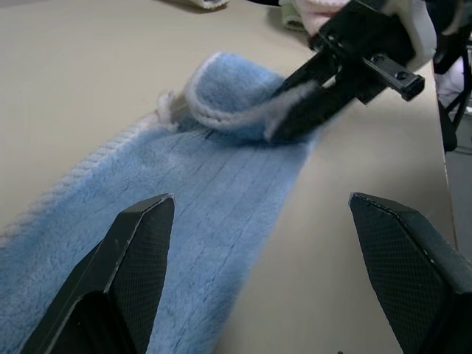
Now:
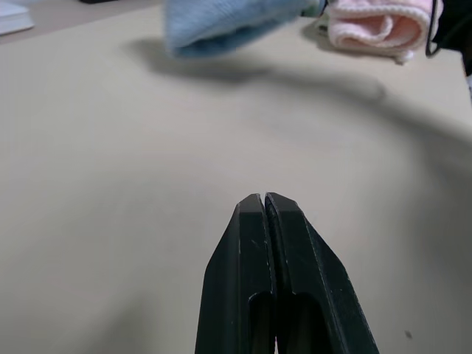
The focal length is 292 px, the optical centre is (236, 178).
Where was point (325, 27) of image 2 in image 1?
[299, 23]
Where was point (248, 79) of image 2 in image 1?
hidden
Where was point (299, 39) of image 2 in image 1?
[271, 33]
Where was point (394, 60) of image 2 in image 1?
hidden
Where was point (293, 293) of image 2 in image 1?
on the gripper
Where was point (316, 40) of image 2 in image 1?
[288, 35]
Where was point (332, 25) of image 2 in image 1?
[305, 20]
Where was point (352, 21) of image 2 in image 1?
[325, 16]
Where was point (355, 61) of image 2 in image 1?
hidden
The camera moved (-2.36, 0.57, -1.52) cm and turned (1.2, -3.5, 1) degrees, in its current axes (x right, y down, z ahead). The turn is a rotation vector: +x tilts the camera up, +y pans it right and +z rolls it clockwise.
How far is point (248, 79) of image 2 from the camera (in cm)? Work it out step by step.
Same point in image 1: hidden, so can't triangulate
Estimated depth ~ 33.5 cm
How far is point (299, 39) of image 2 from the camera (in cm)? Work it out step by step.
Same point in image 1: (271, 33)
Lens distortion: small
Corrected for the turn = (271, 33) rotated by (-1.2, 3.5, -1) degrees = (286, 39)
Shift in x = 286 - 299 = -13 px
Pixels from centre = 286 - 236 = 50 px
Depth = (focal length * move right - pixels from centre * move ahead) / shift = (292 * (-2.36) - 50 * (-1.52)) / (-13) = (-689.12 - (-76)) / (-13) = -613.12 / (-13) = 47.2 cm
